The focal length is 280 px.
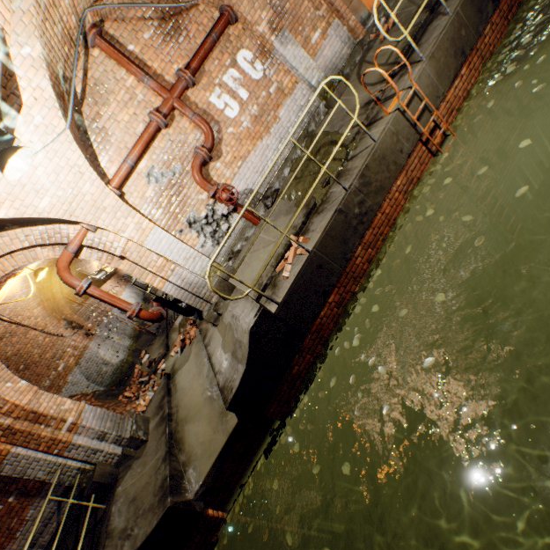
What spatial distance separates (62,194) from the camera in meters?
4.74

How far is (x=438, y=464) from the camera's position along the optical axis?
5.77m

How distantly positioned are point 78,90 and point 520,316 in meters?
9.72

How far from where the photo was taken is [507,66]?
16.3 ft

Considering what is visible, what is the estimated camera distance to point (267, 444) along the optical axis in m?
4.94

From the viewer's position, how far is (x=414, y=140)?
16.5 feet

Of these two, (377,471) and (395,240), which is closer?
(395,240)

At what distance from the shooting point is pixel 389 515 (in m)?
5.87

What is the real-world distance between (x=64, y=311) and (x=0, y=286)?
20.8 ft

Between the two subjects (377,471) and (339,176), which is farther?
(377,471)

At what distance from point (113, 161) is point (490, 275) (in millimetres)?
8399

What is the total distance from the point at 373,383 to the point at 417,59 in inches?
245

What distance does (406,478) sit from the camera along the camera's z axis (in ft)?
19.5

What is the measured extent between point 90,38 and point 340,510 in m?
10.3

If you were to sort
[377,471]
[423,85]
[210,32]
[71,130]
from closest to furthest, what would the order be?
1. [71,130]
2. [423,85]
3. [210,32]
4. [377,471]

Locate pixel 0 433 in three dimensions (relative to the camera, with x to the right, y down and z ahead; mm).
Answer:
(-5116, 2953, 5291)

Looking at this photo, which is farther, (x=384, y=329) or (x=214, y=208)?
(x=214, y=208)

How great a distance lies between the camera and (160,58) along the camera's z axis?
542cm

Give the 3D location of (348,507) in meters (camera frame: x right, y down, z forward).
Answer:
(1.62, 5.09, 6.18)

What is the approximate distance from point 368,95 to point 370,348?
529 centimetres

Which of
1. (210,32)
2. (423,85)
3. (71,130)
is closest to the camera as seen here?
(71,130)

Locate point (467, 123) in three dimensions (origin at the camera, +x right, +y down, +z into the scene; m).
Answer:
(3.80, -2.99, 5.52)

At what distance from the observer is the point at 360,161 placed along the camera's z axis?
494cm
